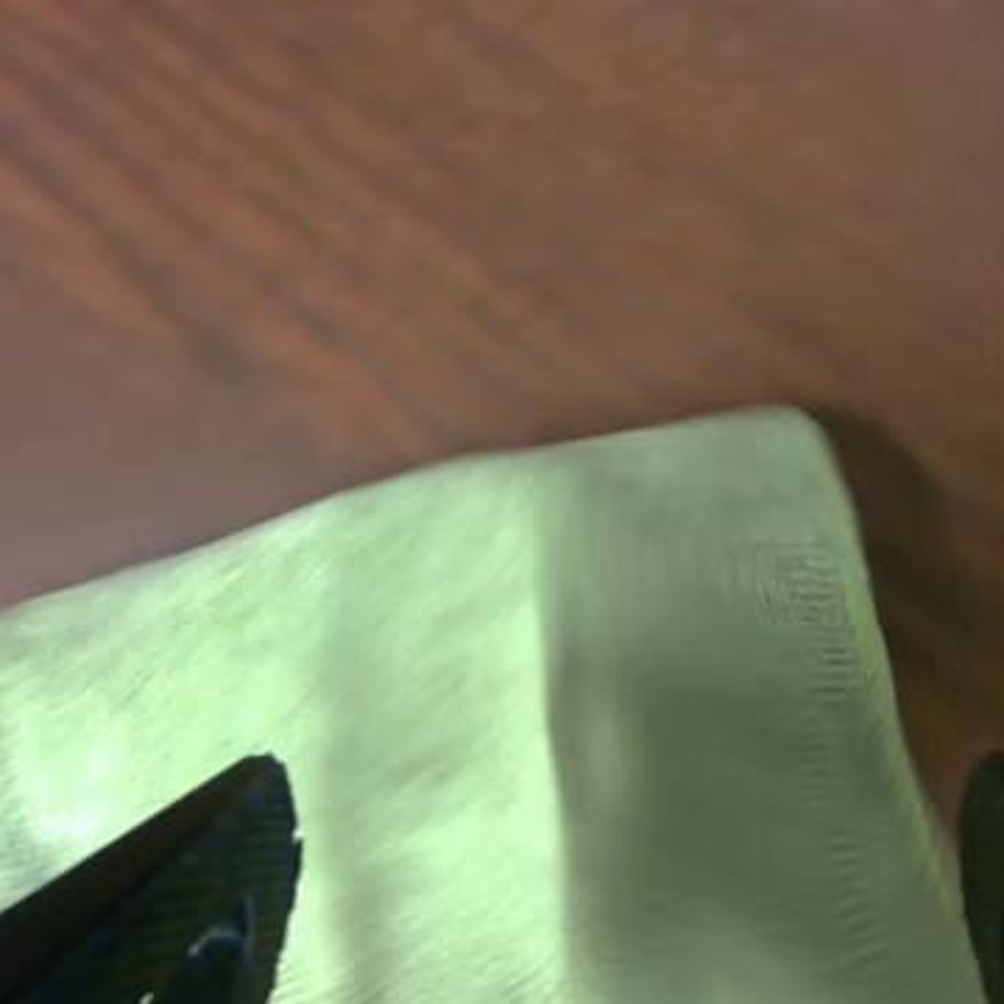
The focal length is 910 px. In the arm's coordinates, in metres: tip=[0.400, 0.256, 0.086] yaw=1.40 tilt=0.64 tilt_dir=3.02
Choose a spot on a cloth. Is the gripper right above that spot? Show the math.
Cloth: pixel (539, 645)
Spot straight below the gripper: (627, 770)
Error right in the picture ≈ -0.017 m
Error up in the picture ≈ 0.022 m
Picture right, in the arm's axes = (cos(yaw), sin(yaw)) = (cos(1.40), sin(1.40)) = (0.170, 0.985)
Picture up, in the arm's axes = (-sin(yaw), cos(yaw)) = (-0.985, 0.170)
Move = error right × picture right + error up × picture up = -0.017 × (0.170, 0.985) + 0.022 × (-0.985, 0.170) = (-0.025, -0.013) m
Goal = tip + move = (0.400, 0.256) + (-0.025, -0.013) = (0.375, 0.243) m
Length of the move = √((-0.025)² + (-0.013)²) = 0.028 m
Lined up (within 0.02 m)? 0.028 ≥ 0.02, so no
